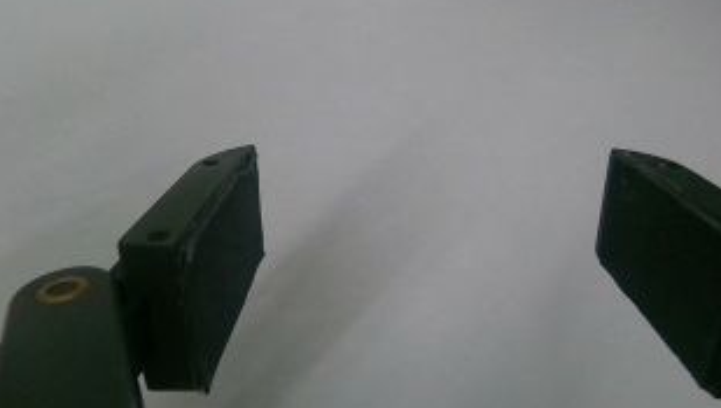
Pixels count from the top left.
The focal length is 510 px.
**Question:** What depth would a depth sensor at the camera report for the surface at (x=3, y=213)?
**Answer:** Approximately 13.4 cm.

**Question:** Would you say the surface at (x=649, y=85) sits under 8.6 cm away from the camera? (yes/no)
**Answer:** No

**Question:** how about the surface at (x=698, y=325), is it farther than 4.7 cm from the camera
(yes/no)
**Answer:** Yes

